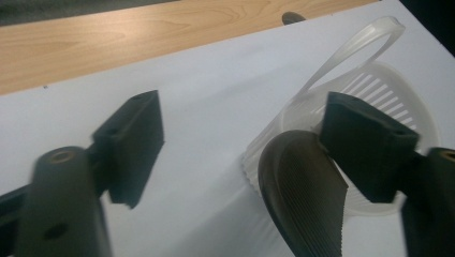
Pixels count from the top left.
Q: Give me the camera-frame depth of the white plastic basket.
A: 8.0 inches
